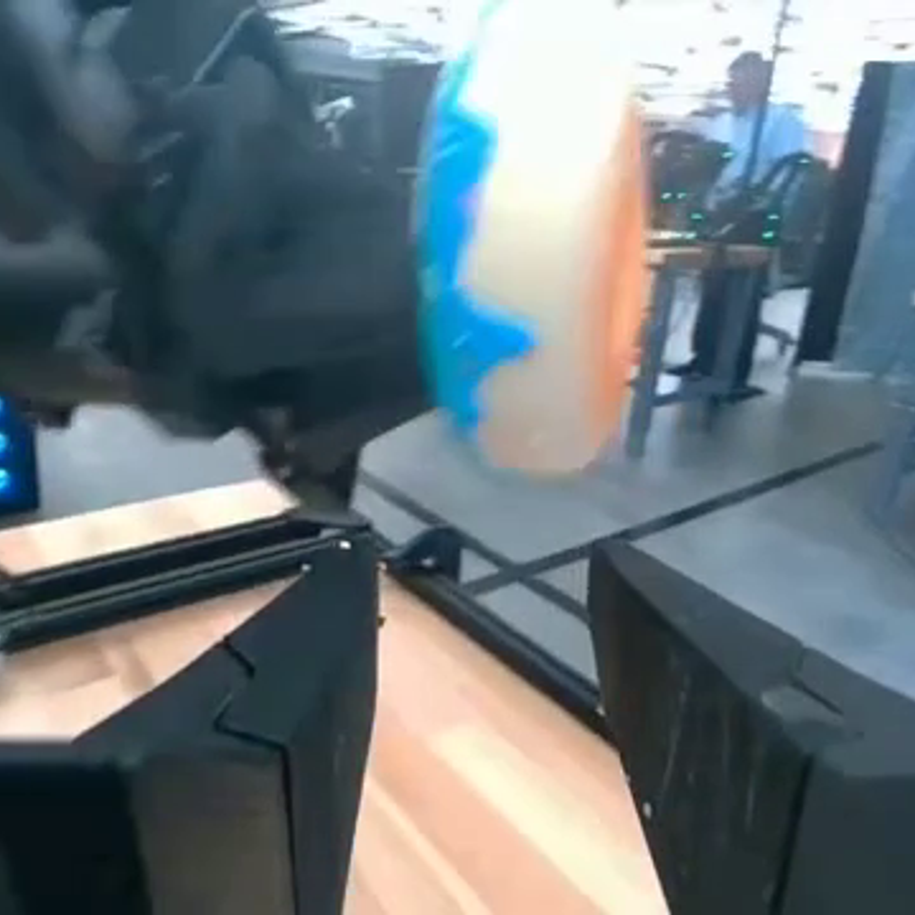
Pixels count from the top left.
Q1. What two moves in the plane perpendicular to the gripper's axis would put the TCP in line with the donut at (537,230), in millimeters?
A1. Move the gripper 10 millimetres to the right and 45 millimetres up.

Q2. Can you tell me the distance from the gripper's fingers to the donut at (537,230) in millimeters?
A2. The gap is 55 millimetres.

